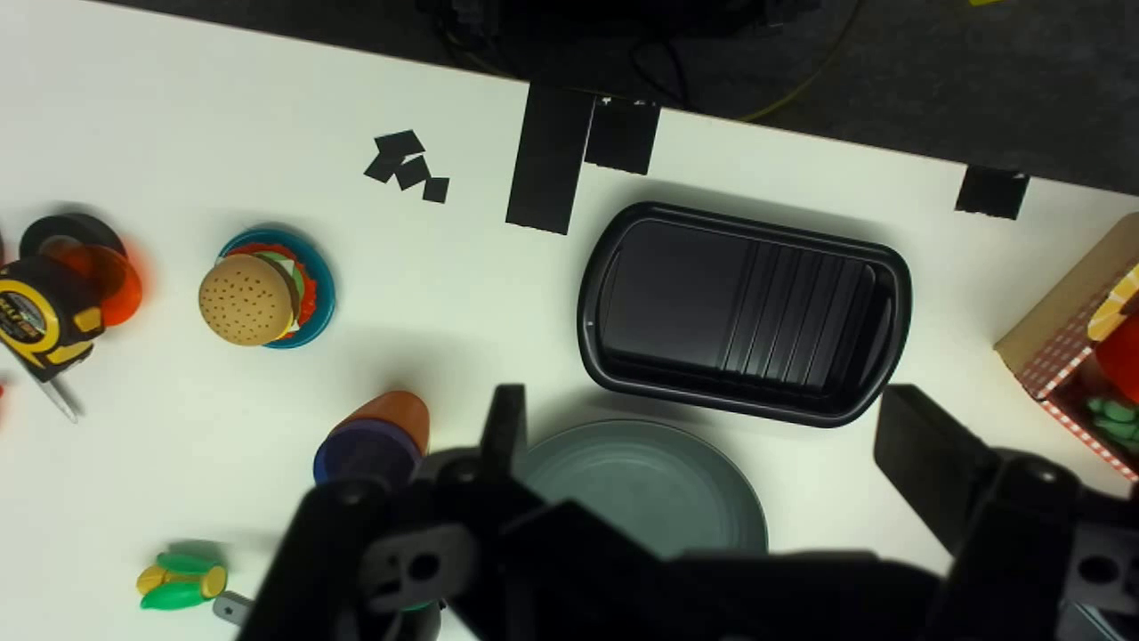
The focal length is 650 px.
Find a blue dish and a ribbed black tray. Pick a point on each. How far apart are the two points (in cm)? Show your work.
Blue dish: pixel (327, 294), depth ≈ 52.4 cm
Ribbed black tray: pixel (743, 315), depth ≈ 53.1 cm
Difference in the image plane ≈ 33.7 cm
Depth difference = 53.1 − 52.4 = 0.7 cm
Straight-line distance = √(difference in the image plane² + depth difference²) = √(33.7² + 0.7²) = 33.7 cm
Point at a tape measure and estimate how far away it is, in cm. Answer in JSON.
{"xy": [40, 321], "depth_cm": 47.2}
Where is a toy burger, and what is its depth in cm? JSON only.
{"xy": [250, 298], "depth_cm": 47.1}
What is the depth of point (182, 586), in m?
0.572
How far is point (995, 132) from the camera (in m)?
1.270
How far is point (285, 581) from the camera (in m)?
0.089
